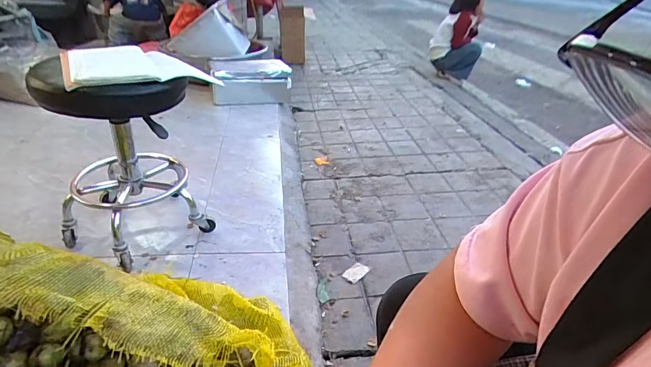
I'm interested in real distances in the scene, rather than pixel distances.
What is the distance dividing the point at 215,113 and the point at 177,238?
0.918m

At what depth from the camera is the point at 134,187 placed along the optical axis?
994 millimetres

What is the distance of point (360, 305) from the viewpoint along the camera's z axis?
0.937 metres

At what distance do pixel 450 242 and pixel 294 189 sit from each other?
54.0 cm

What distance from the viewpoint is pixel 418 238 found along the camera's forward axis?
1137 millimetres

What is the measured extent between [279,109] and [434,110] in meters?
0.764

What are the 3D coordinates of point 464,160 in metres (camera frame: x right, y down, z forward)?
(0.526, -0.086, 1.485)

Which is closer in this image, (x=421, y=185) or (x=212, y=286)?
(x=212, y=286)

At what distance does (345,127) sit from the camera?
181.3cm

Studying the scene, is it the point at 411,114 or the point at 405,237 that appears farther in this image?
the point at 411,114

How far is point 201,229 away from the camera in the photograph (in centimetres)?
104.7

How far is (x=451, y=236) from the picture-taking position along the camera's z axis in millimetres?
1146

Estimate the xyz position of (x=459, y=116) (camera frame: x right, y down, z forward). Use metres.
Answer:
(0.611, -0.305, 1.788)

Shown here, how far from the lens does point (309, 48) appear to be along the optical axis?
2.649m

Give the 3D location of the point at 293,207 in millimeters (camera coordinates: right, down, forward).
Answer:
(-101, 75, 1236)

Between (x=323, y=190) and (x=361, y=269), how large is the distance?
41.8 centimetres

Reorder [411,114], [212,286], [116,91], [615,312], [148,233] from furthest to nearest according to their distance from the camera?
[411,114] > [148,233] > [212,286] > [116,91] > [615,312]

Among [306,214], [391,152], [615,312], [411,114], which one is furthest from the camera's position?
[411,114]

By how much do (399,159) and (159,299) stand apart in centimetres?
108.5

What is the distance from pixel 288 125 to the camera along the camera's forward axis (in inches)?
72.60

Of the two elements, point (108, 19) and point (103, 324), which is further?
point (108, 19)

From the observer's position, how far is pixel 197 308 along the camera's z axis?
69.6 centimetres

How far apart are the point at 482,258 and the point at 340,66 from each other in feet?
7.525
